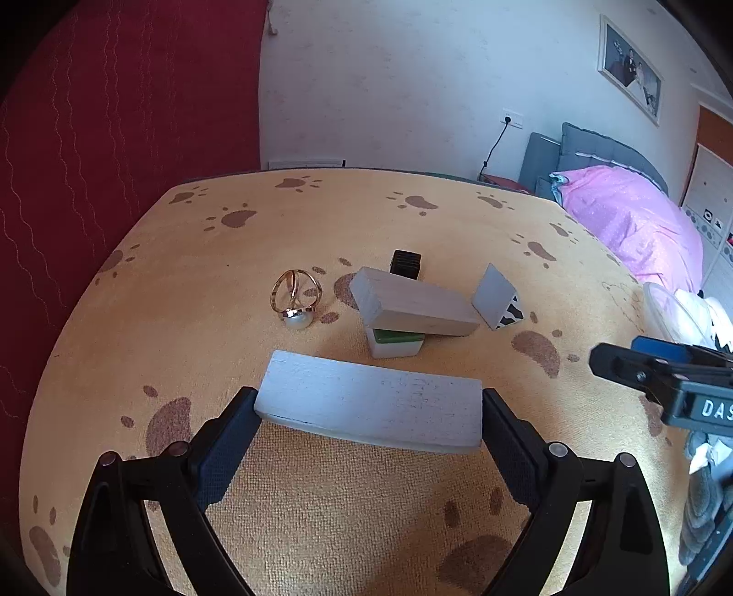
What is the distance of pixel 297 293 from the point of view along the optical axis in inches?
7.71

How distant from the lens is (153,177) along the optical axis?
0.31 meters

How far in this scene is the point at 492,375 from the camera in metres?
0.16

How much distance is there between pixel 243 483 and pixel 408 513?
7.7cm

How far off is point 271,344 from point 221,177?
0.36 m

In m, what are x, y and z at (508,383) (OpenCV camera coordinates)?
(0.091, 0.046, 0.160)

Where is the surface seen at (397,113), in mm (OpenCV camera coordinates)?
(159, -1030, 1196)

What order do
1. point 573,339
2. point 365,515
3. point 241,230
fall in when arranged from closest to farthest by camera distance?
point 365,515 < point 573,339 < point 241,230

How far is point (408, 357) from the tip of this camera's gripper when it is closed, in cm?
4.6

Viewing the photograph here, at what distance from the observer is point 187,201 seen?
0.31 meters

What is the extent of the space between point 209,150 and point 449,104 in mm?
1266

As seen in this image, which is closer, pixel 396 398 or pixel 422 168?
pixel 396 398

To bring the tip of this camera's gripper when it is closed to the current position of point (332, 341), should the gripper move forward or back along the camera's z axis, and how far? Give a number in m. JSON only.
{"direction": "forward", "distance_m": 0.040}

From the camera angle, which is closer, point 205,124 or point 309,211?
point 309,211

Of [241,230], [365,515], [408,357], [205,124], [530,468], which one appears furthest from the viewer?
[205,124]

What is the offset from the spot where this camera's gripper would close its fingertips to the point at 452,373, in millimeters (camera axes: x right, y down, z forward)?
(52, 3, 32)

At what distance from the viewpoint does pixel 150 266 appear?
0.674 ft

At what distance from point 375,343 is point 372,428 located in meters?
0.06

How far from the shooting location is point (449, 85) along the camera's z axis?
1094mm

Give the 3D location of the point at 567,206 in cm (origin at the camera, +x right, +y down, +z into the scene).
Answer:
(108.1, -56.9, 116.0)

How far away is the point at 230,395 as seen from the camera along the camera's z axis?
136 mm

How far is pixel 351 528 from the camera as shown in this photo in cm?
9.7

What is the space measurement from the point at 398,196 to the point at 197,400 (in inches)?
12.74

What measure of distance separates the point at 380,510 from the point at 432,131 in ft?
5.32

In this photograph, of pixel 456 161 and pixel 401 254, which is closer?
pixel 401 254

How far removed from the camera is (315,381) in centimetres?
10.8

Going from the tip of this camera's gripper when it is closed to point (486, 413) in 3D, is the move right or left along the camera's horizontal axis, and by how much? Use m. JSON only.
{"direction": "right", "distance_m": 0.047}
